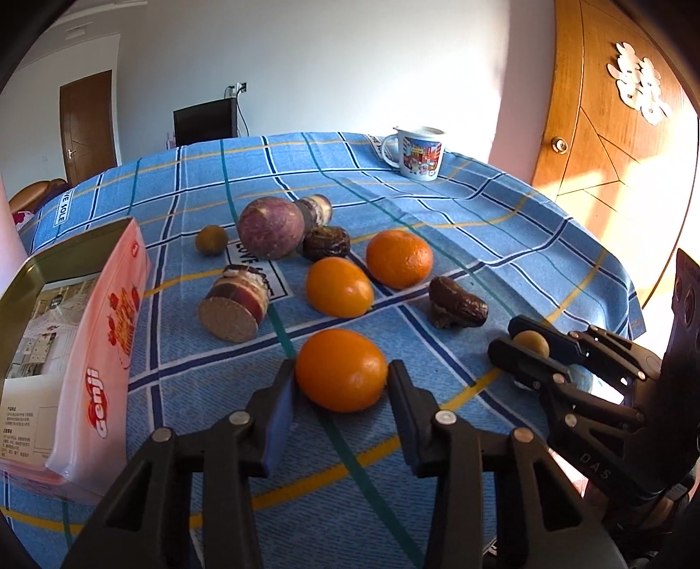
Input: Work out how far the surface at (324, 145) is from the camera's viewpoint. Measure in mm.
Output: 436 millimetres
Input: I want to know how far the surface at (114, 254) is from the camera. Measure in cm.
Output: 12.1 centimetres
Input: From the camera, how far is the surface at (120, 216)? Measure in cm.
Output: 26.4 centimetres
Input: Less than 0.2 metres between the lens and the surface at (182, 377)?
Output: yes
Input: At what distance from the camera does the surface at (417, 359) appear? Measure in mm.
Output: 141 millimetres
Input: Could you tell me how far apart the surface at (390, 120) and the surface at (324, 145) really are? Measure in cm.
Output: 83.9 centimetres
